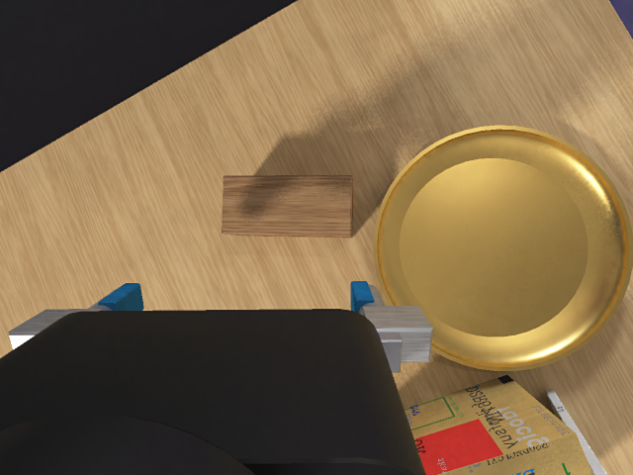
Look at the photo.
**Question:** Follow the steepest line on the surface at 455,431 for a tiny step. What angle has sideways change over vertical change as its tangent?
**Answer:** Around 0 deg.

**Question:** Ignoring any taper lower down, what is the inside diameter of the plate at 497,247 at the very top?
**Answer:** Around 0.16 meters.

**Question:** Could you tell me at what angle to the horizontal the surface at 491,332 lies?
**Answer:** Around 2 deg.

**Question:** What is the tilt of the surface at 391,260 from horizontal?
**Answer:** Around 24 deg.

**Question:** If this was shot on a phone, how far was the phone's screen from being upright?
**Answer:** Around 83 deg.

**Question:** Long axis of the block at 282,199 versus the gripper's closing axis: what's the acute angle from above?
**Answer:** Around 2 deg.

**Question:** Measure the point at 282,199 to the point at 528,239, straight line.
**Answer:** Around 0.17 meters.

